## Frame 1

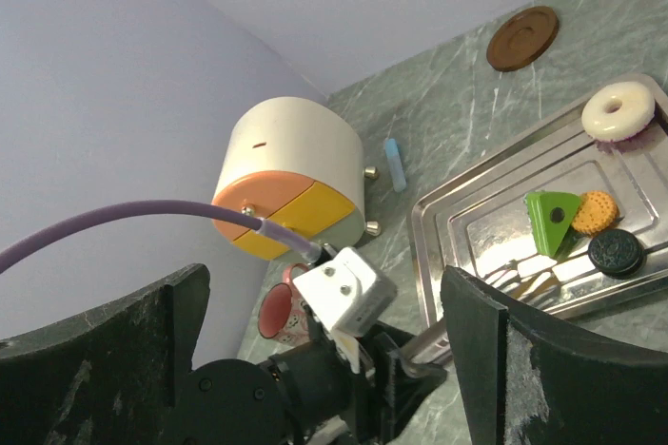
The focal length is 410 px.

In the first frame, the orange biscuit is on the right.
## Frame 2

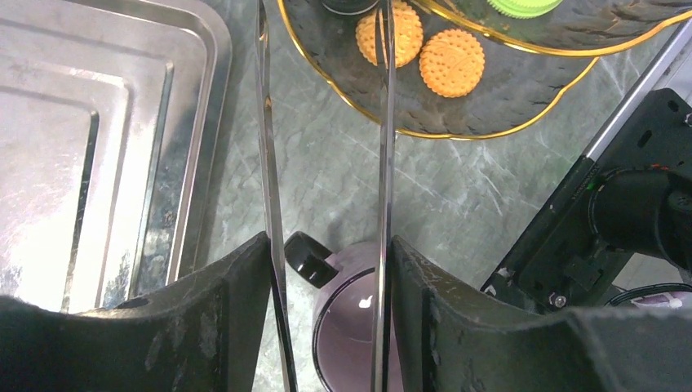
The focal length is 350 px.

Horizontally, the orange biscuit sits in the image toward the right.
